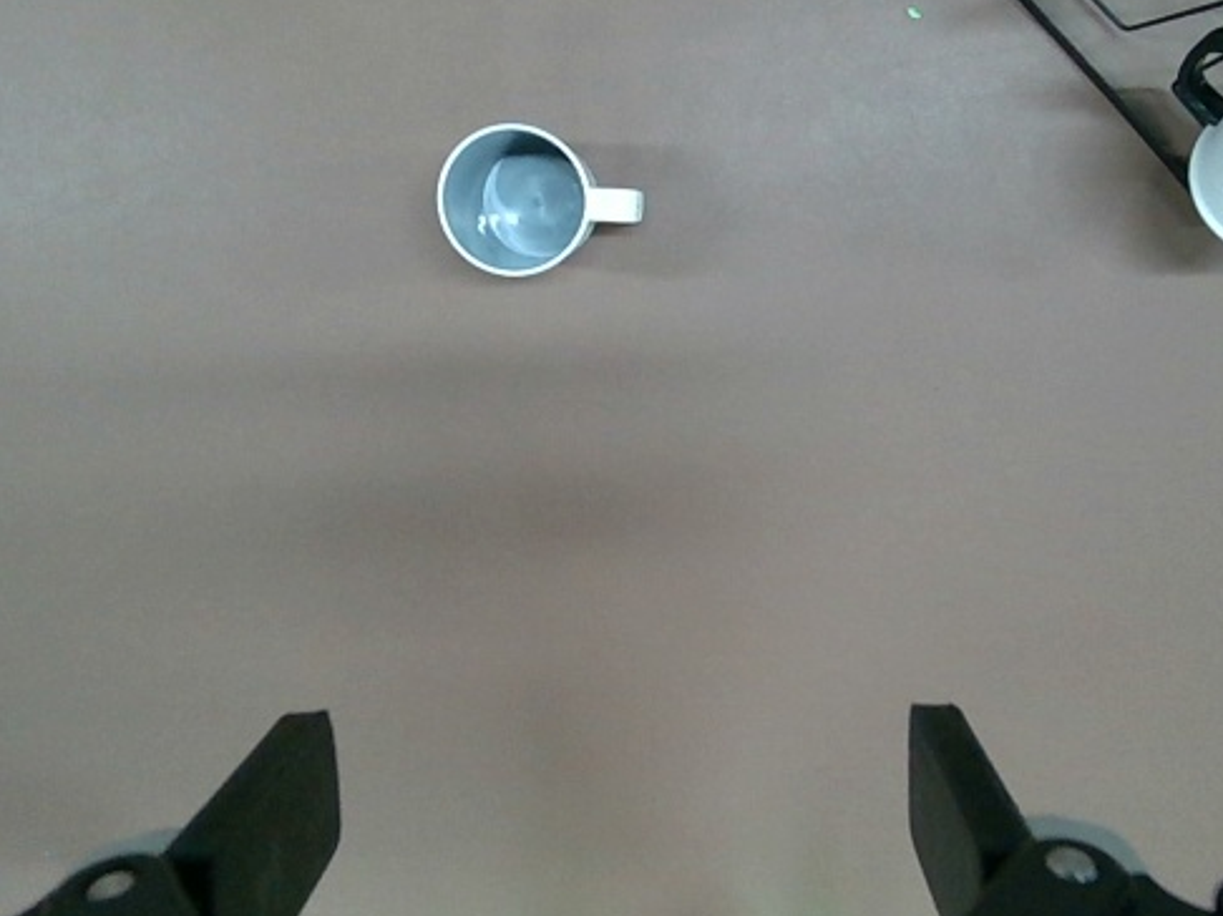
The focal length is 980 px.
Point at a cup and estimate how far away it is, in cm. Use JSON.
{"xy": [517, 197], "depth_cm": 61.5}
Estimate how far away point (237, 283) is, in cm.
63.6
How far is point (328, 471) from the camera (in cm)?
65.5
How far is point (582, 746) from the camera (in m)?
0.680
